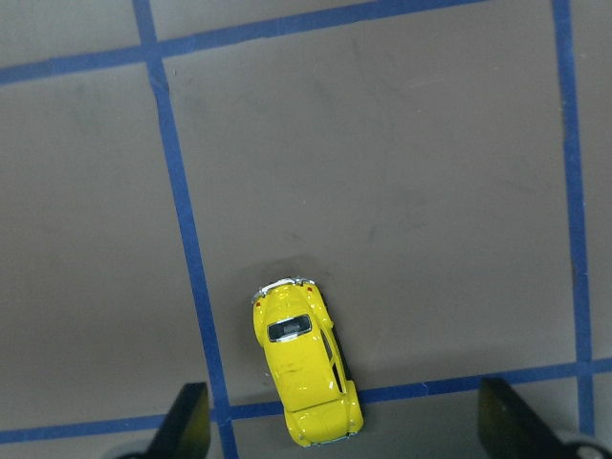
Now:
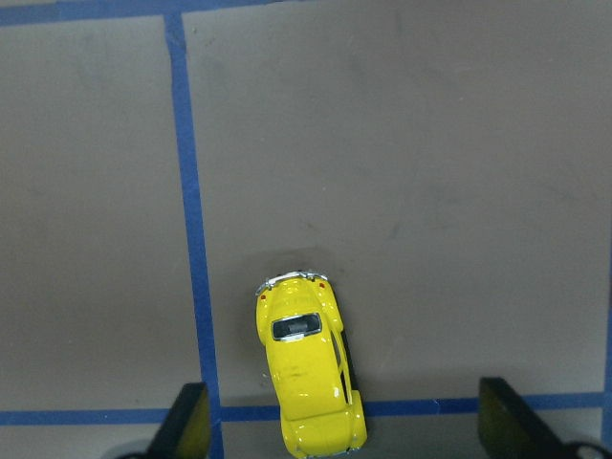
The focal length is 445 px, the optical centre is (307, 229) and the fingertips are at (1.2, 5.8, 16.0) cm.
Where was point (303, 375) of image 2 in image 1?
[298, 371]
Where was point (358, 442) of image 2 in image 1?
[355, 427]
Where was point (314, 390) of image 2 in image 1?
[310, 383]
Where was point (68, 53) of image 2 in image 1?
[63, 103]
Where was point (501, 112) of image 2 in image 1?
[456, 119]
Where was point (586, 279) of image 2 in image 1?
[551, 261]
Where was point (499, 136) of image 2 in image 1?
[457, 141]
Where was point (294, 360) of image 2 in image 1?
[289, 357]
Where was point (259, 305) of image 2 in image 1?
[255, 312]
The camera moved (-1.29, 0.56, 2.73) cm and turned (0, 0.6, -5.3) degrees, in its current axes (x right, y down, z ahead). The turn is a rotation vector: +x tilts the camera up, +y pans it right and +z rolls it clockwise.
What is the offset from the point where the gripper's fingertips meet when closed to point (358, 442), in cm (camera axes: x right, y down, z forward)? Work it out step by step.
Same point in image 1: (355, 427)
Lens distortion: small
Without the rotation = (355, 427) rotated by (0, -0.6, 5.3) degrees = (332, 430)
Parallax in x = 332 - 358 = -26 px
Pixels from centre = 332 - 307 = 25 px
Depth = (focal length · move right - pixels from centre · move ahead) / parallax = (445 · (-1.29) - 25 · 2.73) / (-26) = (-574.05 - 68.25) / (-26) = -642.3 / (-26) = 24.7 cm
Right of the camera = (x - centre x) · depth / focal length = (358 - 307) · 24.7 / 445 = 2.8 cm
Down from the camera = (y - centre y) · depth / focal length = (442 - 229) · 24.7 / 445 = 11.8 cm
Offset = (right, down, depth) - fingertips = (2.8, 11.8, 24.7) - (1.2, 5.8, 16.0) = (1.6, 6.0, 8.7) cm
If I closed now, would that point be between the fingertips? no
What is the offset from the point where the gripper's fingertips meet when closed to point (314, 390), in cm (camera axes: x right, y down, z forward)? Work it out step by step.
Same point in image 1: (310, 383)
Lens distortion: small
Without the rotation = (310, 383) rotated by (0, -0.6, 5.3) degrees = (291, 382)
Parallax in x = 291 - 314 = -23 px
Pixels from centre = 291 - 307 = -16 px
Depth = (focal length · move right - pixels from centre · move ahead) / parallax = (445 · (-1.29) - (-16) · 2.73) / (-23) = (-574.05 - (-43.68)) / (-23) = -530.37 / (-23) = 23.1 cm
Right of the camera = (x - centre x) · depth / focal length = (314 - 307) · 23.1 / 445 = 0.4 cm
Down from the camera = (y - centre y) · depth / focal length = (390 - 229) · 23.1 / 445 = 8.4 cm
Offset = (right, down, depth) - fingertips = (0.4, 8.4, 23.1) - (1.2, 5.8, 16.0) = (-0.8, 2.6, 7.1) cm
If I closed now, would that point be between the fingertips? no
